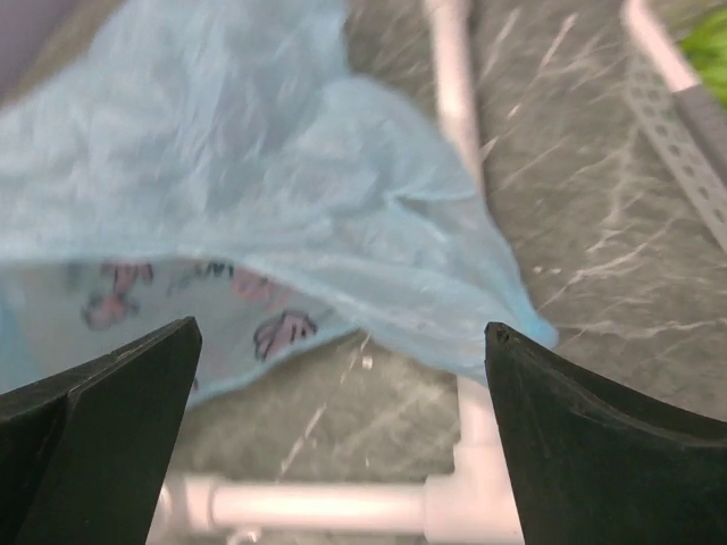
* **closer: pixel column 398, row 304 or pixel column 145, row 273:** Pixel column 398, row 304
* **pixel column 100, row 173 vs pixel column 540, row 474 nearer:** Pixel column 540, row 474
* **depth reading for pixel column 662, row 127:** 0.283 meters
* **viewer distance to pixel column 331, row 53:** 0.279 meters
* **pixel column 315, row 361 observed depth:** 0.329 meters
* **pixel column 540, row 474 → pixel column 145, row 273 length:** 0.364 meters
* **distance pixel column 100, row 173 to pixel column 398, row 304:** 0.149 meters
